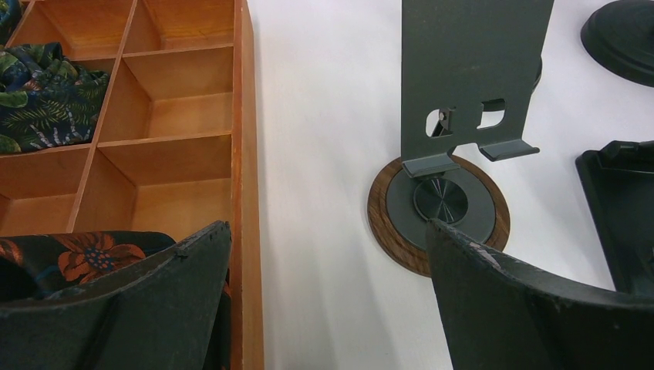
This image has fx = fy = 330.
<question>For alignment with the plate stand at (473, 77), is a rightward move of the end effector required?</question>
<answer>yep</answer>
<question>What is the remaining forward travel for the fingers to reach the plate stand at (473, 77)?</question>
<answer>~5.4 centimeters</answer>
